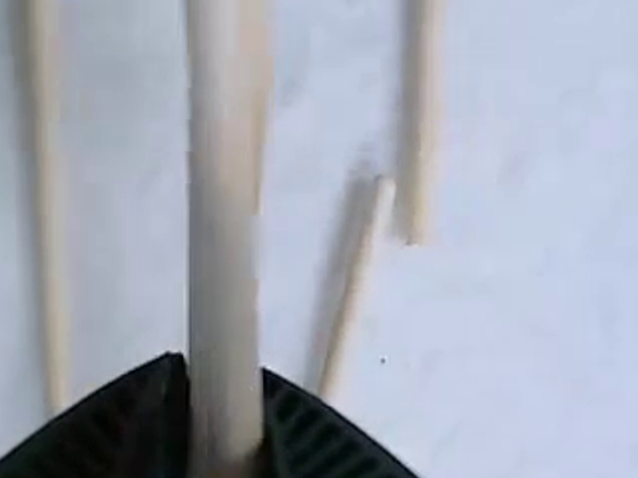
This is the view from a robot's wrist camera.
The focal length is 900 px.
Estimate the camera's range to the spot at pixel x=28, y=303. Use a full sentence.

The distance between the lens and the spot at pixel x=28, y=303 is 7.3 inches.

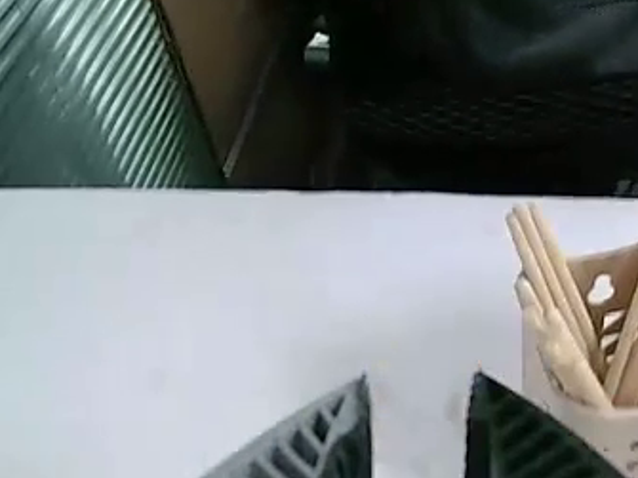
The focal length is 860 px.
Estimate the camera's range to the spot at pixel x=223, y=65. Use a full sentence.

The distance between the lens and the spot at pixel x=223, y=65 is 49.9 inches.

